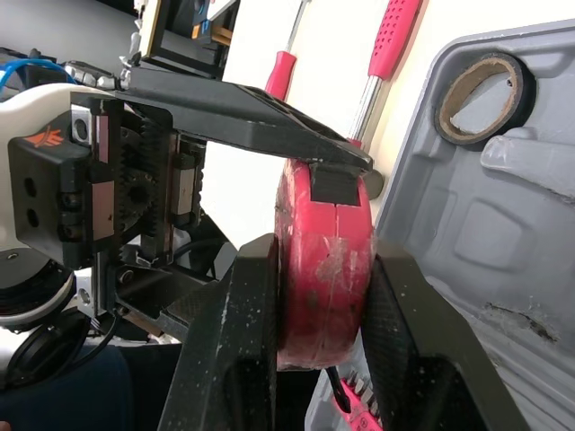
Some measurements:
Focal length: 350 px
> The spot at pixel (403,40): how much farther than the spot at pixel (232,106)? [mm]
The spot at pixel (403,40) is farther by 133 millimetres.
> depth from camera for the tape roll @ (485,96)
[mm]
Around 162 millimetres.
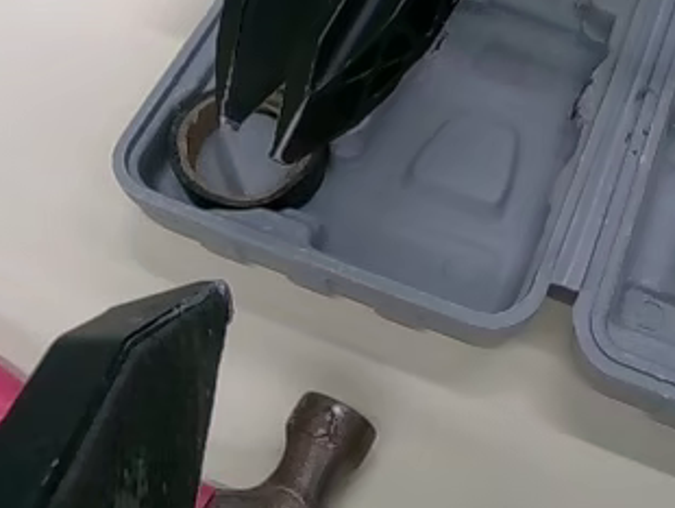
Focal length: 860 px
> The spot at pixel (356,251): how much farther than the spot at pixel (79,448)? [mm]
The spot at pixel (356,251) is farther by 163 millimetres.
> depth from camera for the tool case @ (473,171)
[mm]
Around 240 millimetres.
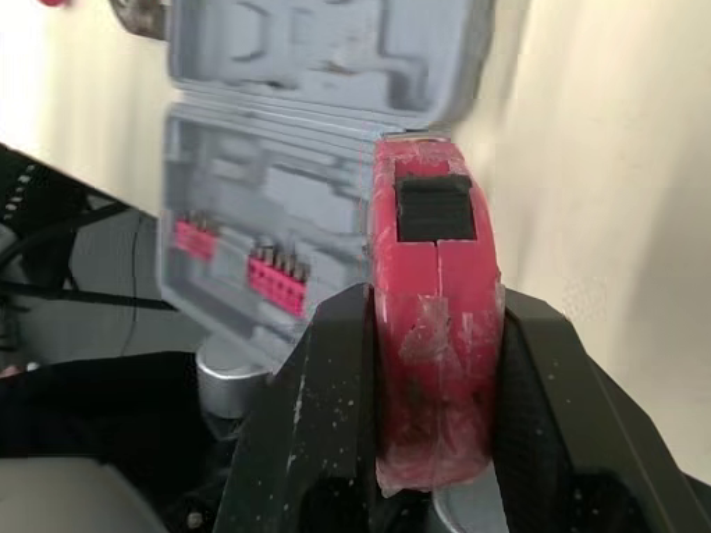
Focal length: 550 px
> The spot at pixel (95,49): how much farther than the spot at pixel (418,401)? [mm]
The spot at pixel (95,49) is farther by 342 millimetres.
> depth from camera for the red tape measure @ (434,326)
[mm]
Around 72 millimetres.
